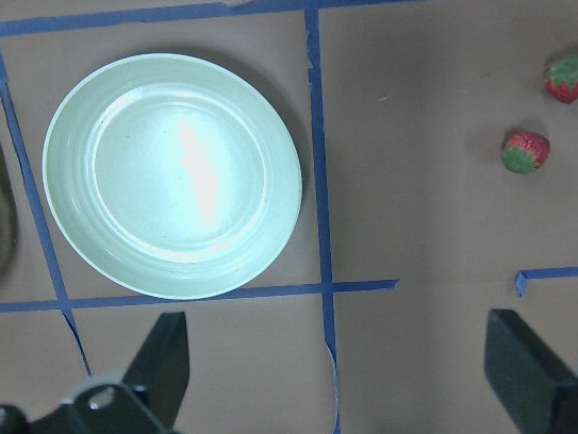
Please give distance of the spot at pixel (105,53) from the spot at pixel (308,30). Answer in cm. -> 15.1
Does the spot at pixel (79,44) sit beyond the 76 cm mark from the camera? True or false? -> false
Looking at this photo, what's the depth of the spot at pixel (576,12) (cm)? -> 34.8
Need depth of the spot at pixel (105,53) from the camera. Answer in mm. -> 368
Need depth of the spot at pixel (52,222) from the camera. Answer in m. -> 0.423
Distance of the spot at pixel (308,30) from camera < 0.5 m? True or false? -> true
